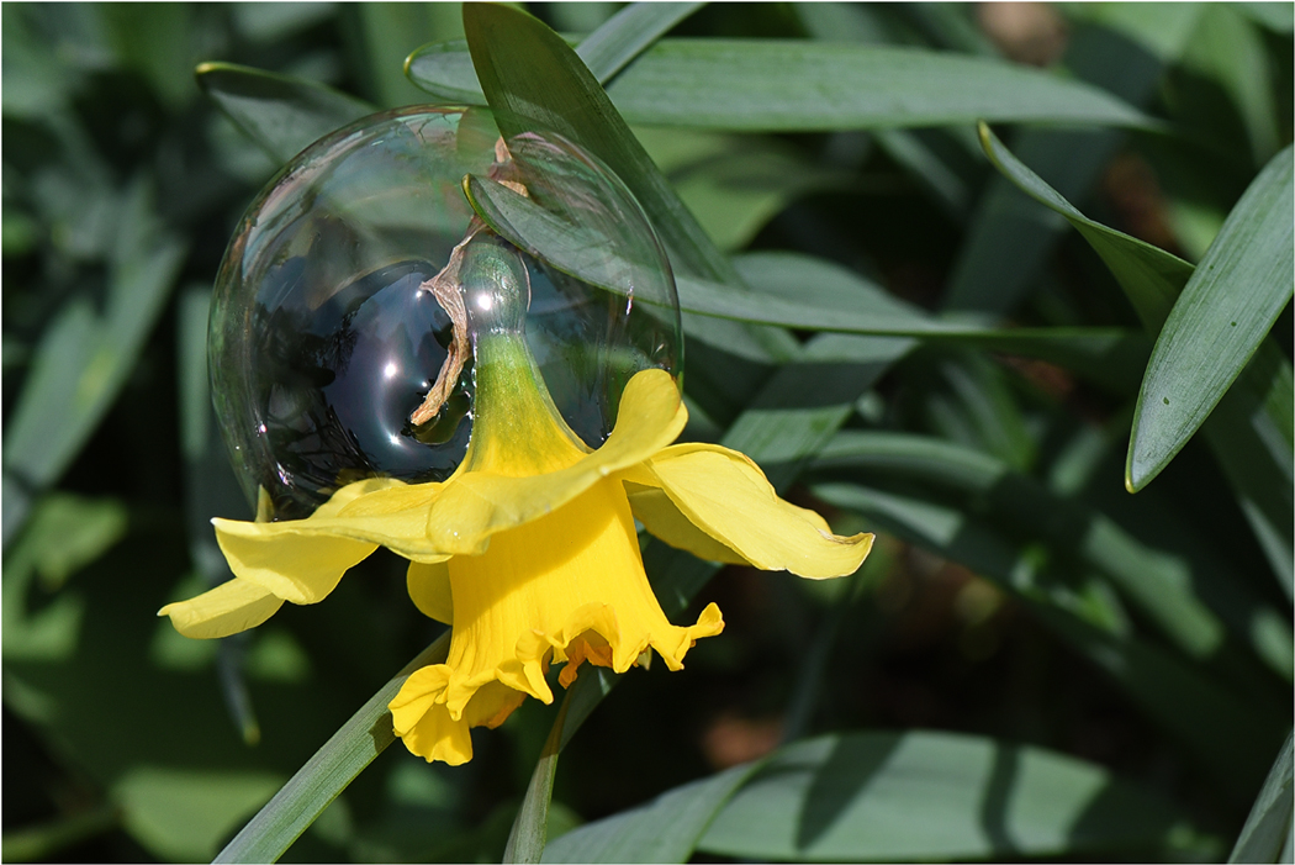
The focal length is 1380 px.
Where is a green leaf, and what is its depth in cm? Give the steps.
Position in the image: (819, 85)
Edge pixels: (410, 70), (1150, 122)
Apparent size = √((1150 − 410)² + (122 − 70)²) = 742 px
True size ≈ 9.5 cm
Depth = focal length × true size ÷ apparent size = 1380 × 9.5 ÷ 742 = 17.7 cm
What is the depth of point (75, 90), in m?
0.242
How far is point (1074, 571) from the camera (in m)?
0.205
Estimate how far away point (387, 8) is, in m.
0.218
